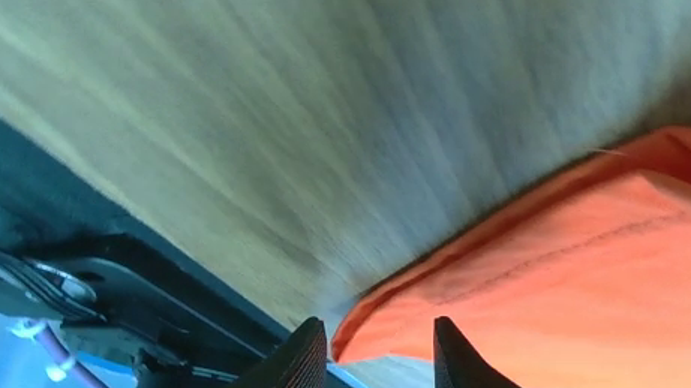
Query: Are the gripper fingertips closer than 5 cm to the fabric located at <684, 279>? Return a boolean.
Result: False
